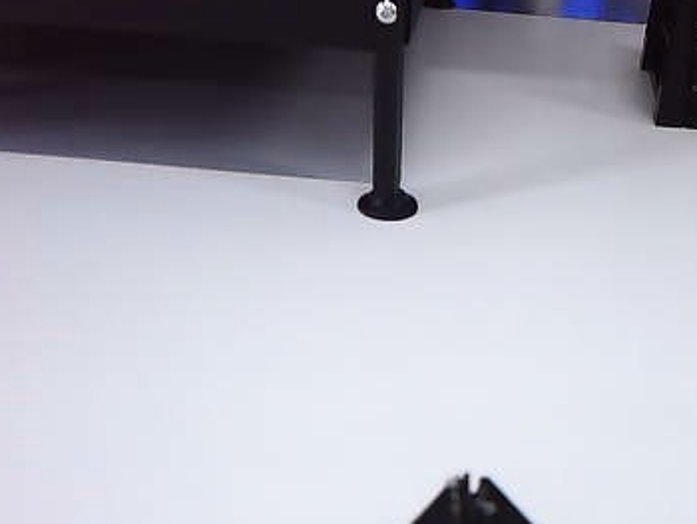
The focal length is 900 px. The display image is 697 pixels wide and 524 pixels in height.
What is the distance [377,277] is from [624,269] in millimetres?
111

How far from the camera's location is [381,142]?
1.349 ft

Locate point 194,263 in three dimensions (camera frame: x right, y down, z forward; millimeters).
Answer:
(-65, 1, 397)

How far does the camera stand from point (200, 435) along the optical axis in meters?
0.303

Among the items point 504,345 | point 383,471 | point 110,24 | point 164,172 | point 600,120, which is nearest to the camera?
point 383,471

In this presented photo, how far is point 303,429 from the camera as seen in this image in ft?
1.001

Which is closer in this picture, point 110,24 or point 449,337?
point 449,337

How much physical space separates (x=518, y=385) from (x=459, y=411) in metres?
0.027

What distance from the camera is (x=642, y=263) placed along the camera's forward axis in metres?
0.396

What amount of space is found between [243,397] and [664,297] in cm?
18.1

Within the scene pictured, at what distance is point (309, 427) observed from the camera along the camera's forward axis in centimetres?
30.6

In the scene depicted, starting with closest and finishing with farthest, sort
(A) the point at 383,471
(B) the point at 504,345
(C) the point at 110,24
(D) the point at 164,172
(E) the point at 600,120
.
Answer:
(A) the point at 383,471, (B) the point at 504,345, (C) the point at 110,24, (D) the point at 164,172, (E) the point at 600,120

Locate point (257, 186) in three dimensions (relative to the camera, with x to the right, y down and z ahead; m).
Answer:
(-0.044, -0.037, 0.462)

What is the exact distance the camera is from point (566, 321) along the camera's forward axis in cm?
35.8

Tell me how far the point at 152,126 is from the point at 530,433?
30.7 cm

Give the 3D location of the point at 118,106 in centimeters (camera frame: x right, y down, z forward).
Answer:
(-12.9, -8.7, 54.6)

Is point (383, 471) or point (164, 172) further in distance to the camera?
point (164, 172)

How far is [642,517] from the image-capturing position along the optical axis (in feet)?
0.873

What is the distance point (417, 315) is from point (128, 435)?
0.120 m

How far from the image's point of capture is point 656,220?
432 mm

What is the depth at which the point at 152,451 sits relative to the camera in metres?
0.298

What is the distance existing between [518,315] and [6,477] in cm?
19.2

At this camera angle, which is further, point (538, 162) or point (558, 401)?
point (538, 162)
